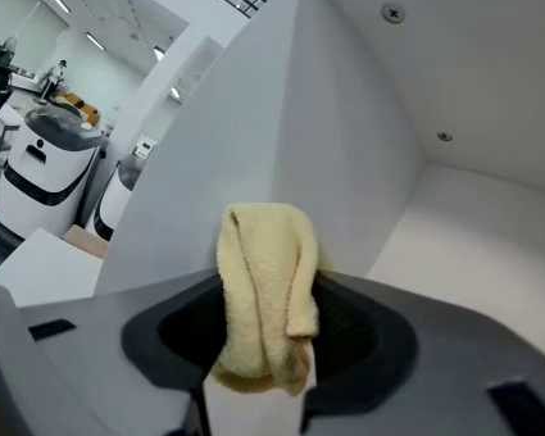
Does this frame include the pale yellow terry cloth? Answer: yep
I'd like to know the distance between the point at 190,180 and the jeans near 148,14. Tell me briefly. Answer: The camera can't see the jeans from here.
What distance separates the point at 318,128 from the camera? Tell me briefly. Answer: Around 4.3 inches.
